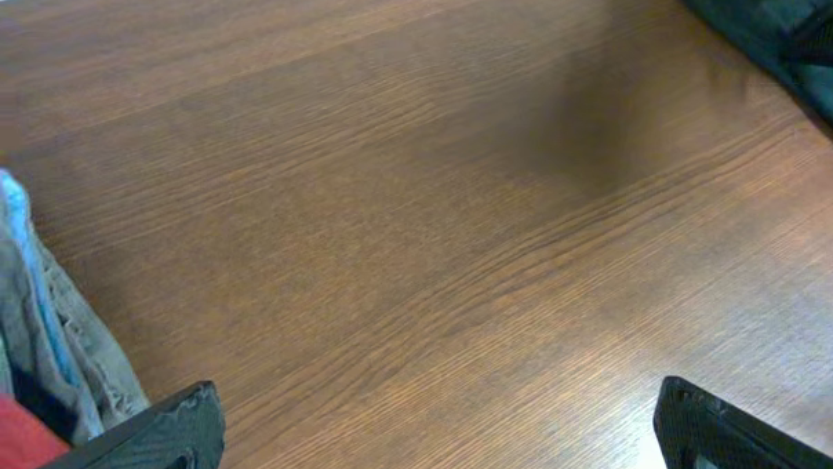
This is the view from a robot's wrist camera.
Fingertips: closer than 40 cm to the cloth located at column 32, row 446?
yes
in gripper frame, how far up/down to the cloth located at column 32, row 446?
10.8 cm down
